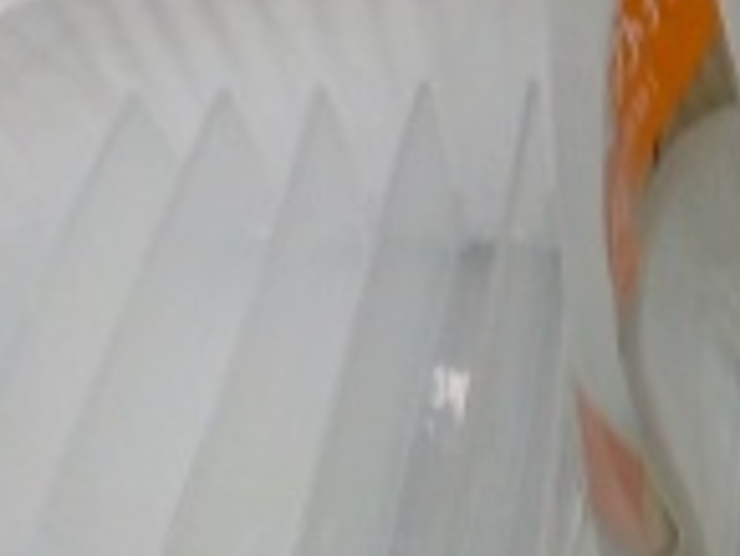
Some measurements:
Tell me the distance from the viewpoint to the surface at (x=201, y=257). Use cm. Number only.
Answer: 28.5
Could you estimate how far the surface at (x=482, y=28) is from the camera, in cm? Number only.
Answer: 26.0
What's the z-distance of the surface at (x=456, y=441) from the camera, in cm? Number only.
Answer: 26.9
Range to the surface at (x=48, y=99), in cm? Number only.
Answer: 29.6
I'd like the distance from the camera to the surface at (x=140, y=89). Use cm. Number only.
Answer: 29.7
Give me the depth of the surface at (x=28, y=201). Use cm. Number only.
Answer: 29.6
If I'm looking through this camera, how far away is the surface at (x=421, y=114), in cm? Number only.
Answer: 27.0
